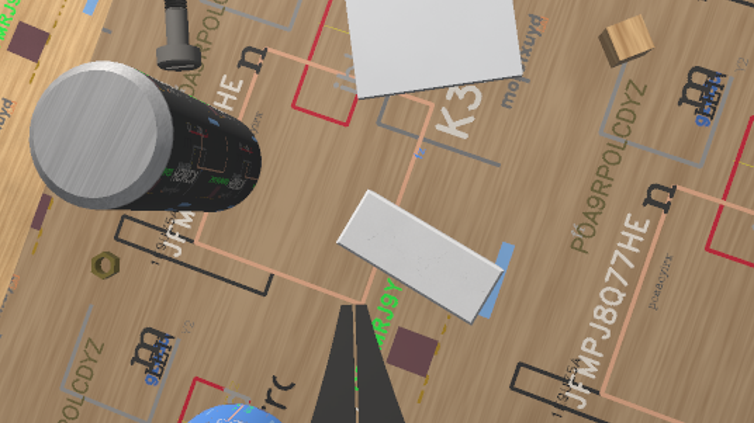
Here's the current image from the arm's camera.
Relative move from jaws to the bolt? Measure in centimetres.
left by 8.8 centimetres / up by 1.9 centimetres / forward by 23.1 centimetres
Which way, up or down in its own camera frame, should the end effector shift to point directly at the tile @ 429,7?
up
In a straight line, how far is the block @ 419,256 from the fingertips? Measure in centimetres.
16.3 centimetres
What is the fingertip distance to the nut? Measure in centimetres.
25.1 centimetres
Figure out the three-component gripper-frame offset to the can @ 138,144. Measure in centimetres.
left by 7.3 centimetres / up by 1.0 centimetres / forward by 8.8 centimetres
The block @ 626,41: how far in front of the fingers, along the direction the hand points? Measure in centimetres.
19.4 centimetres
right shift needed to reach the tile @ 429,7?
yes
